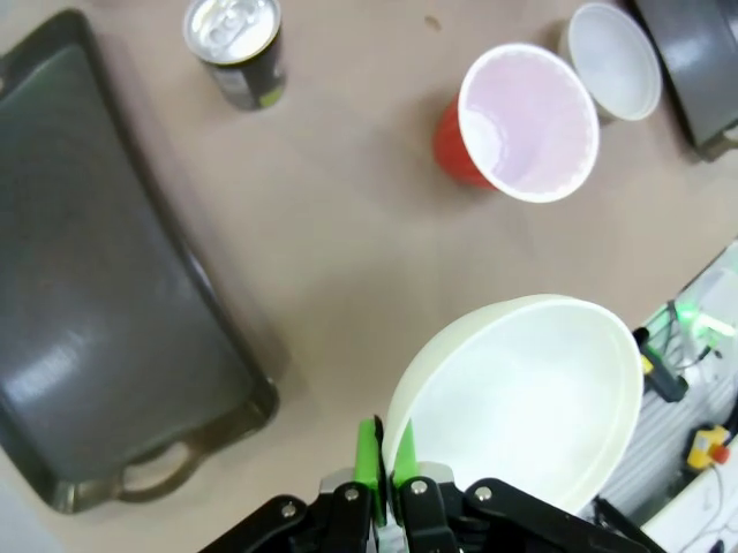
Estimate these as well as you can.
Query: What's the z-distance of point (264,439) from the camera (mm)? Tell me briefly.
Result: The z-distance from the camera to point (264,439) is 338 mm.
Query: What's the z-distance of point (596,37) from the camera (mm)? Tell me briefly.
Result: The z-distance from the camera to point (596,37) is 274 mm.
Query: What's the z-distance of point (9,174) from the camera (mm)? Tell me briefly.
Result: The z-distance from the camera to point (9,174) is 234 mm.
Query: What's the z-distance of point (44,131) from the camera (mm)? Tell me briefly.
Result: The z-distance from the camera to point (44,131) is 240 mm.
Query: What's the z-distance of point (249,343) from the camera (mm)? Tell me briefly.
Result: The z-distance from the camera to point (249,343) is 321 mm.
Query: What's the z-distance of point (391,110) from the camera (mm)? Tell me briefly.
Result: The z-distance from the camera to point (391,110) is 321 mm.
